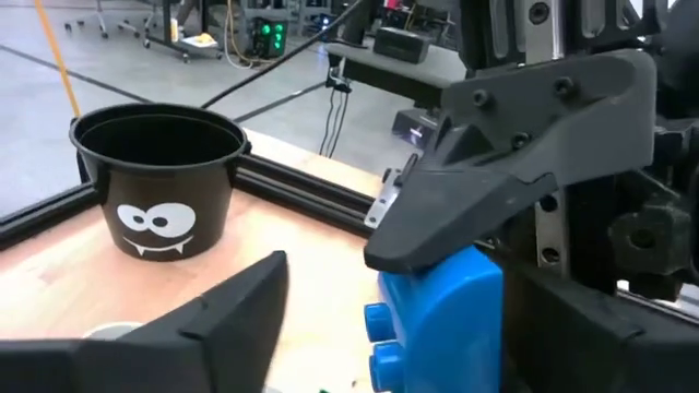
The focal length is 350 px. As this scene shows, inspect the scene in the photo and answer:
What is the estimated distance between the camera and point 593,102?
9.2 centimetres

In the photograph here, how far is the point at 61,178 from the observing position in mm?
1678

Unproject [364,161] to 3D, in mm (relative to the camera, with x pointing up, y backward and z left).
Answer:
(281, -2547, -85)

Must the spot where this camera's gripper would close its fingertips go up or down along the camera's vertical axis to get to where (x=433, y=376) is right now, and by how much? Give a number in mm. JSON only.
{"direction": "down", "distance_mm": 20}

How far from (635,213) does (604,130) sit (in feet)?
0.126

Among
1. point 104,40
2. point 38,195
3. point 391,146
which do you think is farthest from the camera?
point 104,40

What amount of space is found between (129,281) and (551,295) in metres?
0.351

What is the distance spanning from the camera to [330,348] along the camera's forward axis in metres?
0.309

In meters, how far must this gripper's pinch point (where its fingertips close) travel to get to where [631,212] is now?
0.081

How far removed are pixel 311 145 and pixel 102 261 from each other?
2282 mm

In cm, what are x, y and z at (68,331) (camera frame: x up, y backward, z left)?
(-10.1, -27.0, 21.9)

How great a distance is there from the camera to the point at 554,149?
90 mm

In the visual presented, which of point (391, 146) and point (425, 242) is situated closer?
point (425, 242)

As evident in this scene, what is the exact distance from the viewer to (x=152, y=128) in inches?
14.76

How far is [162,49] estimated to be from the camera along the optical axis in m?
3.678

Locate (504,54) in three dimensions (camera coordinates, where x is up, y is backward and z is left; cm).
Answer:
(5.1, -12.2, -5.3)

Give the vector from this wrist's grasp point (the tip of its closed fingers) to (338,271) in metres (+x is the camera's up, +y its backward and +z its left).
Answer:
(-0.060, -0.284, 0.026)

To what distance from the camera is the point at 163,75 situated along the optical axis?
3075 mm

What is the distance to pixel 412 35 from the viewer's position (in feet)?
2.506

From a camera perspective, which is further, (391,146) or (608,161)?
(391,146)

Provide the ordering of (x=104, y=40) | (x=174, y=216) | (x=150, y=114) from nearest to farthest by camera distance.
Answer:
(x=174, y=216), (x=150, y=114), (x=104, y=40)

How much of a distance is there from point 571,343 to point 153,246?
0.348m

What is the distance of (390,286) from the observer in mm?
90

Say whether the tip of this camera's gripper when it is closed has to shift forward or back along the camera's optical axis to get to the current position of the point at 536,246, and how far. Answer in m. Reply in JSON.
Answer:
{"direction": "forward", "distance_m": 0.019}

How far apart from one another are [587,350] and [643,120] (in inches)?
2.38

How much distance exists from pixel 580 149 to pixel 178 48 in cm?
419.1

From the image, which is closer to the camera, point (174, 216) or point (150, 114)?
point (174, 216)
